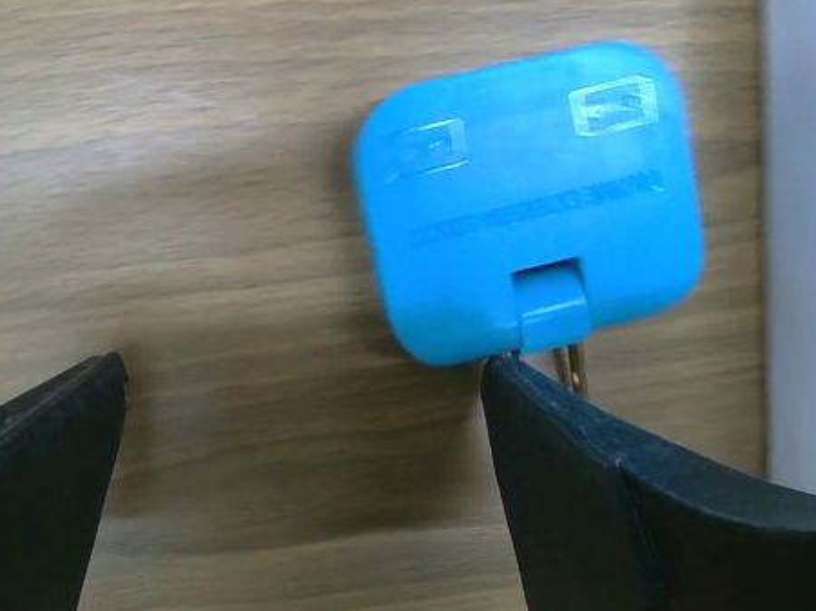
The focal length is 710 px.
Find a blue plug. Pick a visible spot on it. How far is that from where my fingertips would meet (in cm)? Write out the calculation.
Where the fingertips would meet: pixel (303, 370), depth: about 14.9 cm
Blue plug: pixel (530, 202), depth: about 12.5 cm
Forward = object depth - fingertip depth = 12.5 - 14.9 = -2.4 cm
Right of the fingertips: about 4.1 cm
Down from the fingertips: about -3.2 cm
Straight-line distance = sqrt(forward^2 + right^2 + down^2) = sqrt((-2.4)^2 + 4.1^2 + (-3.2)^2) = 5.7 cm
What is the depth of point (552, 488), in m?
0.109
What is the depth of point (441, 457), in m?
0.160
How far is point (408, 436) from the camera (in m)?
0.159
